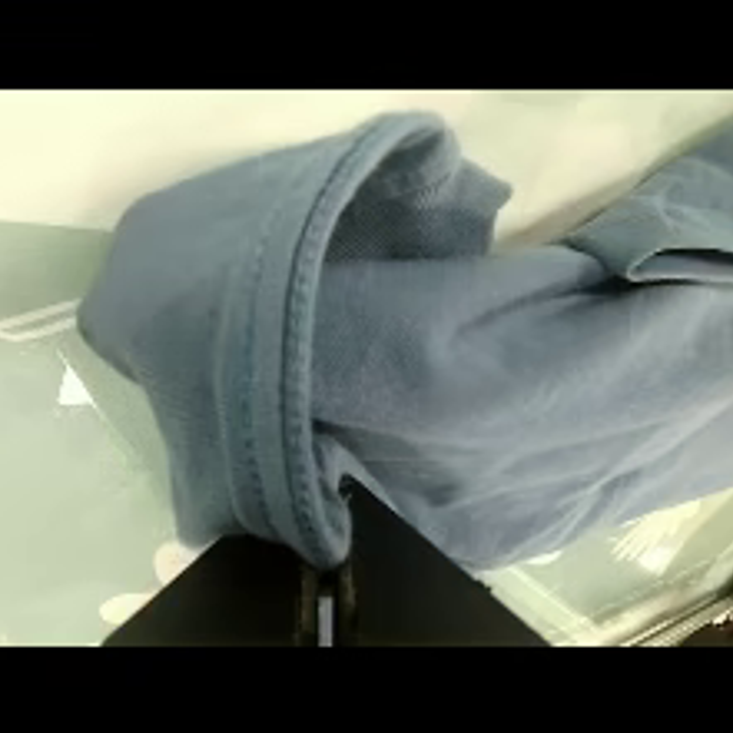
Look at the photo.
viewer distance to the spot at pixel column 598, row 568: 45.5 cm.
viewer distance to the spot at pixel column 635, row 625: 59.2 cm.
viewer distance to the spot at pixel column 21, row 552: 18.1 cm.
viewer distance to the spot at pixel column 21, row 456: 16.6 cm.
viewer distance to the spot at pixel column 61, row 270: 14.6 cm.
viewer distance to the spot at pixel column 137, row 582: 21.3 cm.
